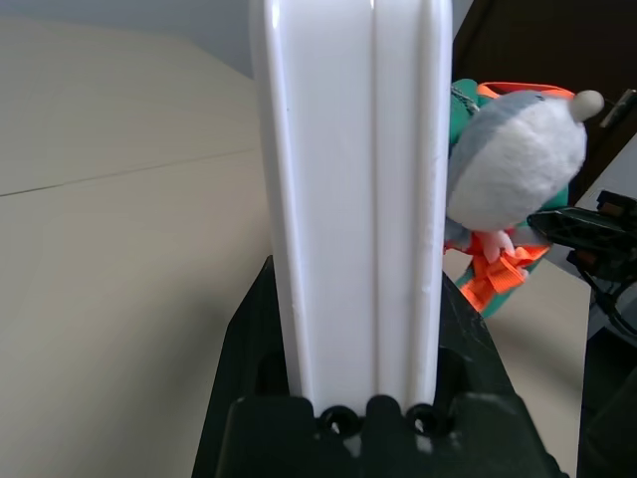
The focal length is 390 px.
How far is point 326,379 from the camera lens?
0.068 meters

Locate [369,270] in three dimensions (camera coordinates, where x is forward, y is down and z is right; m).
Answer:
(0.064, 0.005, 0.008)

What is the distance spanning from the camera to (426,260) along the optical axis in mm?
63

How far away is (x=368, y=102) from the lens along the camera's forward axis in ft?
0.185

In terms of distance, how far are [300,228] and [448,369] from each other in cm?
3.9

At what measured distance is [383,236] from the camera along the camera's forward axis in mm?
62

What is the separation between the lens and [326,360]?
0.068 metres

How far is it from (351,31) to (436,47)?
0.47 inches

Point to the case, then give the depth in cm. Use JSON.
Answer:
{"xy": [350, 199], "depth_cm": 6.1}

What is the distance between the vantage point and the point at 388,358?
0.223 feet

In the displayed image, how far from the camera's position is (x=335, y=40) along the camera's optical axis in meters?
0.054

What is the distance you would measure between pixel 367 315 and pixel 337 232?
0.050 feet

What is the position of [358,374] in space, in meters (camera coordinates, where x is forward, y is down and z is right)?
(0.068, 0.023, 0.007)

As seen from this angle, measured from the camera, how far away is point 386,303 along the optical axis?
66mm
